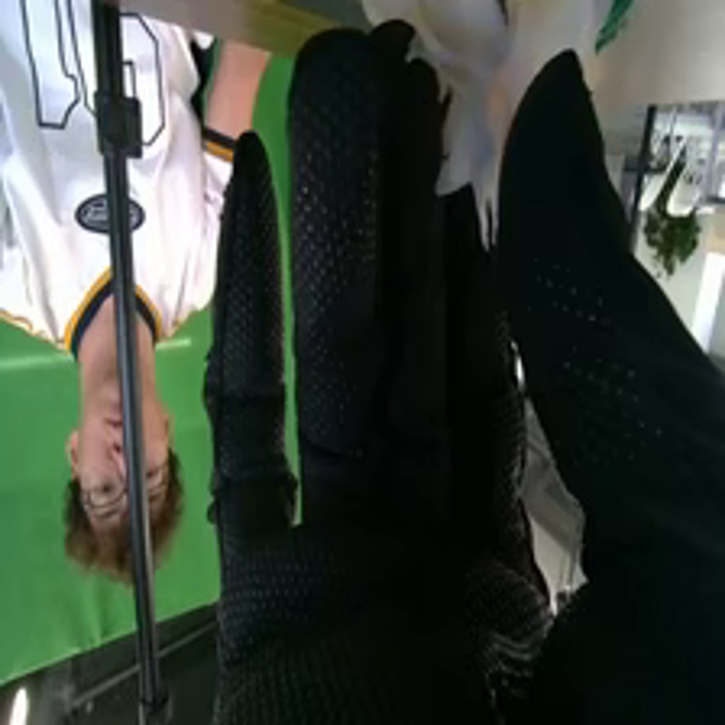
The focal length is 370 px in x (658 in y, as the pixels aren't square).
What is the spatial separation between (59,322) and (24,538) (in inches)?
27.29

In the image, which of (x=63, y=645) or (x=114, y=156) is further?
(x=63, y=645)

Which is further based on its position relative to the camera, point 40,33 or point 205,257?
point 205,257

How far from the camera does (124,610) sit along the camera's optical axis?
49.65 inches

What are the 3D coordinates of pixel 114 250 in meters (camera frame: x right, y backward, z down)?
(-0.246, -0.355, -0.060)

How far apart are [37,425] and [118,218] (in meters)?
0.974

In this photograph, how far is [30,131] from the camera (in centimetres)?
56.5

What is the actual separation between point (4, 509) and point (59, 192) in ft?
2.503

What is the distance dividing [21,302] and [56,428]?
21.51 inches

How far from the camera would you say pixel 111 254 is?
1.169 feet

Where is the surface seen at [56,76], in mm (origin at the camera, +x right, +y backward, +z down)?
(-476, -558, -246)

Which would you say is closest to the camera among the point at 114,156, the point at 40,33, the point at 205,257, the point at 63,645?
the point at 114,156

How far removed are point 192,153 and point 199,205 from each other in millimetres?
56

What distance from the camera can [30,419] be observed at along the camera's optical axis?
100.9 cm

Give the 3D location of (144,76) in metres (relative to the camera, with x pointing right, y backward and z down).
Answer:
(-0.374, -0.610, -0.269)

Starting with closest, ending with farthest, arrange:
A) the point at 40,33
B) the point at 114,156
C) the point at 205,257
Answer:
the point at 114,156 → the point at 40,33 → the point at 205,257

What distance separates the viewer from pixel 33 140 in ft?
1.868

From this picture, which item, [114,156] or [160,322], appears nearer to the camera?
[114,156]

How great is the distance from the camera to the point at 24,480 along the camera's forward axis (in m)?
1.029

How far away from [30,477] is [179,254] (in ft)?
2.424

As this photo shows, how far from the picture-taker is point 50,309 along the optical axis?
0.632 m

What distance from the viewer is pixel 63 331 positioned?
648mm

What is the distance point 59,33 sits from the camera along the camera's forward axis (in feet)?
1.792
